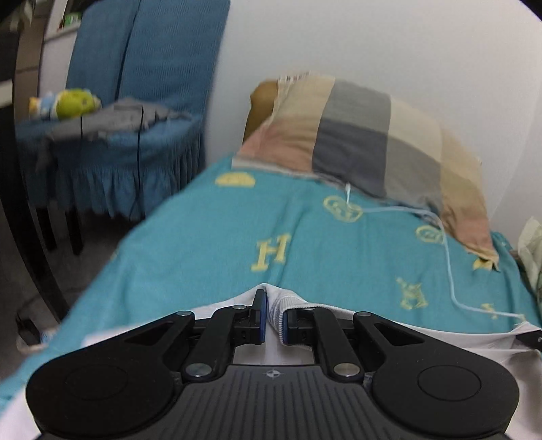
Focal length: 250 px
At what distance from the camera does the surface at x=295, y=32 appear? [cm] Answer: 61.9
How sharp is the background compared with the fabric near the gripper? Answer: The background is blurrier
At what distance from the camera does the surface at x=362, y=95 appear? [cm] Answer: 56.1
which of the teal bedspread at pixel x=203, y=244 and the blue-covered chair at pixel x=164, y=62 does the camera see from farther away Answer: blue-covered chair
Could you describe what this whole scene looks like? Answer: A bed with a teal cover printed with yellow designs fills the middle, with white fabric gathered up between the black gripper's fingers in front. A pillow with beige, peach and grey patches rests at the far end against a pale wall. A chair covered in blue fabric stands at the left, and a white cable runs across the bed.
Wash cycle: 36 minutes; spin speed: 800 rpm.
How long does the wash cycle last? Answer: 36 minutes
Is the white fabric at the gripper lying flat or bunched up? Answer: It is bunched up and pinched between the gripper's fingers.
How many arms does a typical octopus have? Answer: Eight
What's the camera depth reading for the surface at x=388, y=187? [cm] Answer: 50.0
